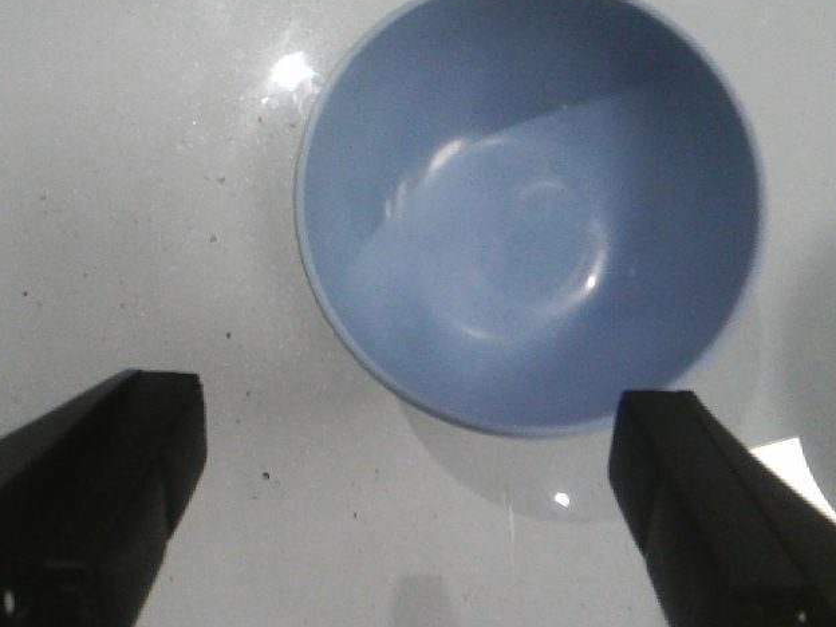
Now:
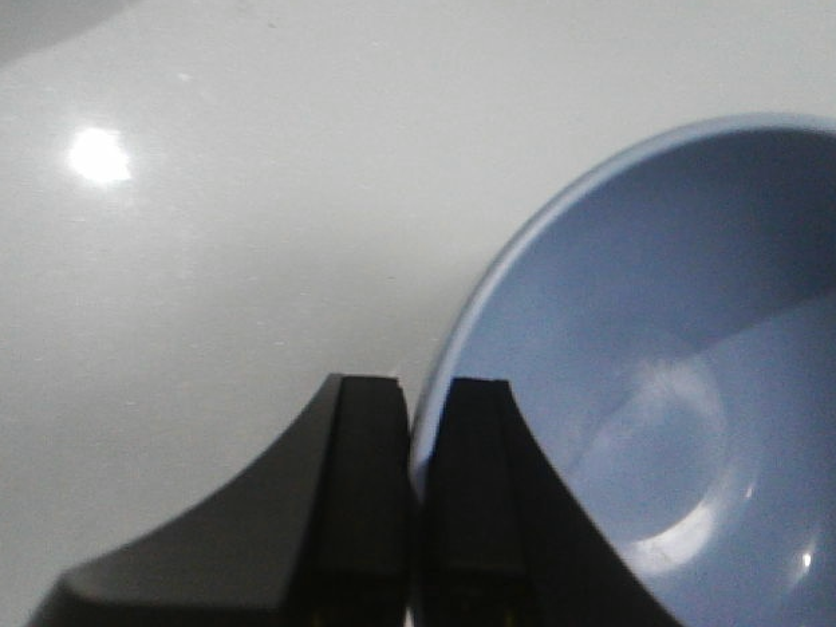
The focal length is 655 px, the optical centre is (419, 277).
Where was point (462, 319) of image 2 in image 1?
moved
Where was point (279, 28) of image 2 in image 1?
out of view
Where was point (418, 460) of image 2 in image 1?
moved
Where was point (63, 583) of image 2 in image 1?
on the gripper
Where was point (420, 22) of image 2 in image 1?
out of view
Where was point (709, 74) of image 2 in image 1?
out of view
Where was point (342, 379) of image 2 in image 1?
on the gripper
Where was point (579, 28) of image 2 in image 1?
out of view
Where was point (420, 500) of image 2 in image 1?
on the gripper
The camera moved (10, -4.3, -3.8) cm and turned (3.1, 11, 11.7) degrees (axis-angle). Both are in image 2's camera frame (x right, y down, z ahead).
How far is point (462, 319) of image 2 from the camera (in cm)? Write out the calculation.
In image 1: it moved, so can't triangulate
Depth ~ 12.4 cm
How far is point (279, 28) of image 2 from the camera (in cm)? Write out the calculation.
In image 1: out of view, so can't triangulate
Depth ~ 32.3 cm
